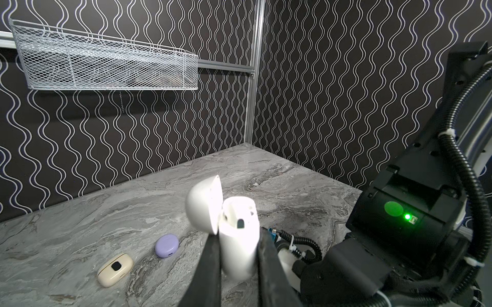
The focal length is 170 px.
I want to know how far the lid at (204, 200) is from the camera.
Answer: About 0.084 meters
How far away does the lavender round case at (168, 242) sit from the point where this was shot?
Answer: About 0.390 meters
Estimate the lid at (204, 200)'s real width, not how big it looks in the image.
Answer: About 0.020 meters
